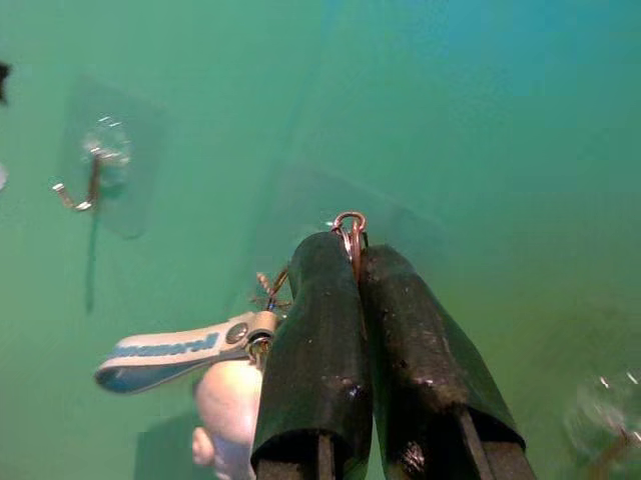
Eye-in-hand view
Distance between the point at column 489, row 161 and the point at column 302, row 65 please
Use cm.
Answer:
6.3 centimeters
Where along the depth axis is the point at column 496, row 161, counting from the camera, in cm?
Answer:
10.9 centimeters
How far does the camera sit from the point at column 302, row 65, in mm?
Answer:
126 millimeters
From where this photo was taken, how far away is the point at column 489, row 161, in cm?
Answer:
11.0 centimeters
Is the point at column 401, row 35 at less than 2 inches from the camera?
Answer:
no
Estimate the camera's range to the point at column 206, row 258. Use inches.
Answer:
6.0 inches
